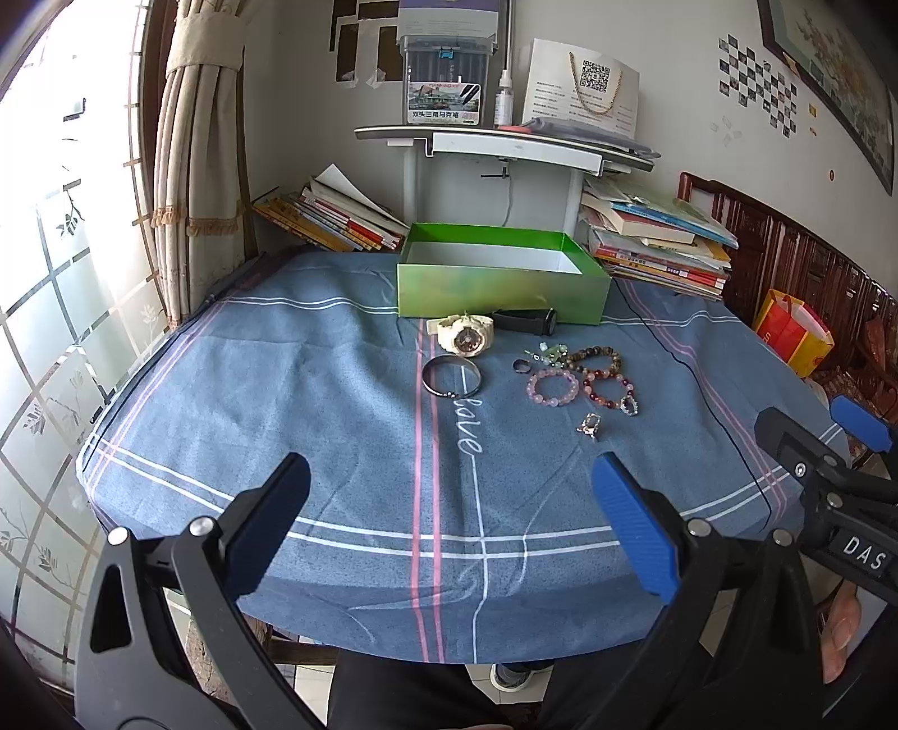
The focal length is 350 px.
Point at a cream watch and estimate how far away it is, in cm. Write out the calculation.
Pixel: (466, 336)
Edge pixels: (437, 335), (493, 335)
Apparent span = 493 − 437 = 56 px
True span ≈ 6.0 cm
Distance = focal length × true span ÷ apparent span = 350 × 6.0 ÷ 56 = 37.5 cm
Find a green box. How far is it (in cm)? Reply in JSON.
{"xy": [453, 269], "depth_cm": 39.5}
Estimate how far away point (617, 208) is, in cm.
49.5
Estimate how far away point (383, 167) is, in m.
0.658
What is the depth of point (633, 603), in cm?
17.6
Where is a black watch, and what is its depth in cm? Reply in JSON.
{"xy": [540, 323], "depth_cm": 39.9}
